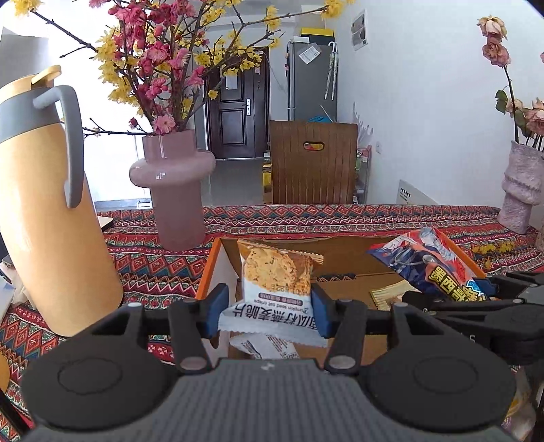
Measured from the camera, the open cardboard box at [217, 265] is 281 millimeters away.
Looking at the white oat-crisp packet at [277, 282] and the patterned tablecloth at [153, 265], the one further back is the patterned tablecloth.
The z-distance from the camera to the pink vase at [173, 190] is 381 millimeters.
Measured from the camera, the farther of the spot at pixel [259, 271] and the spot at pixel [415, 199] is the spot at pixel [415, 199].
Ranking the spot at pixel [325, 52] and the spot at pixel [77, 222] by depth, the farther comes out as the spot at pixel [325, 52].
